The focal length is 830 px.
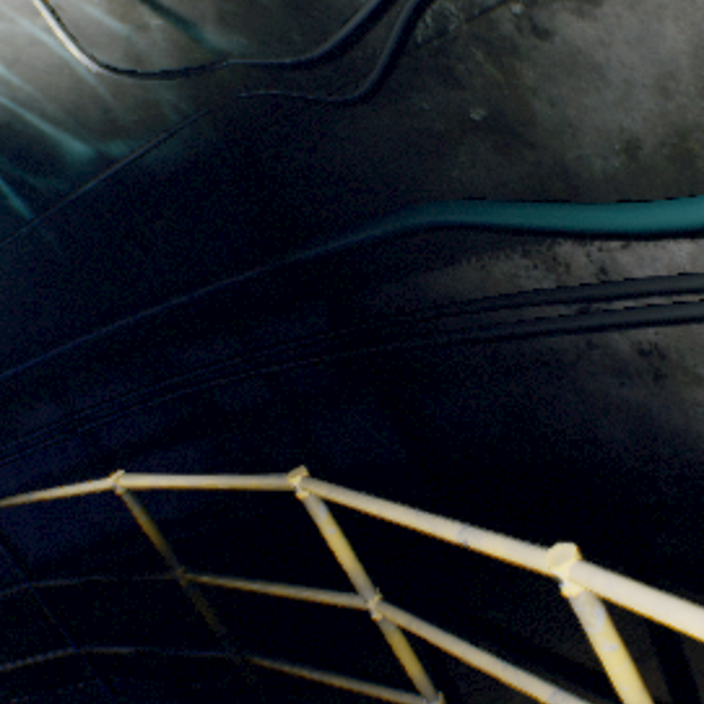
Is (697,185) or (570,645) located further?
(570,645)

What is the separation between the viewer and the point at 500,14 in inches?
104

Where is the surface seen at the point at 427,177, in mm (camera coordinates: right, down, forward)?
(331, -745, 3454)

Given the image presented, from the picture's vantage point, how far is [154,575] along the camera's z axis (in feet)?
13.1

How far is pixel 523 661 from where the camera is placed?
10.8ft

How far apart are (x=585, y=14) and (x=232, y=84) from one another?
1.82 m

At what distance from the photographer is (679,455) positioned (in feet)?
11.2

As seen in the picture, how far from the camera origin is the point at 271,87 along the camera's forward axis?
3.62 m

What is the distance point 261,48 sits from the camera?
11.3 ft

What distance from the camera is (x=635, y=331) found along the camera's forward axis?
317cm

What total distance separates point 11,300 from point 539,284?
12.3ft

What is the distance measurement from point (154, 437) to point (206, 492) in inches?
20.5

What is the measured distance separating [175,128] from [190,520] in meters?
3.08

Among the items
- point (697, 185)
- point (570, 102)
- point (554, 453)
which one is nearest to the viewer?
point (697, 185)

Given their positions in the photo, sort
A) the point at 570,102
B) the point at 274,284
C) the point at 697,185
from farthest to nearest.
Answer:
the point at 274,284 → the point at 570,102 → the point at 697,185

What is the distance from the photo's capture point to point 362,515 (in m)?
5.13

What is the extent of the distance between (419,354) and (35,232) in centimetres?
261

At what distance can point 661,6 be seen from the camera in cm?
220

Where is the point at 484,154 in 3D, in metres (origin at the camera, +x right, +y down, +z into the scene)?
(0.53, -0.78, 3.17)

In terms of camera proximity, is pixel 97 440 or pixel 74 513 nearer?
pixel 97 440

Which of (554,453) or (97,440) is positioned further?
(97,440)

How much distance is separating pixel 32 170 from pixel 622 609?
3864 mm

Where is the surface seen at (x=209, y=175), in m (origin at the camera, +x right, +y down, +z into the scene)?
(-0.71, -0.93, 4.35)
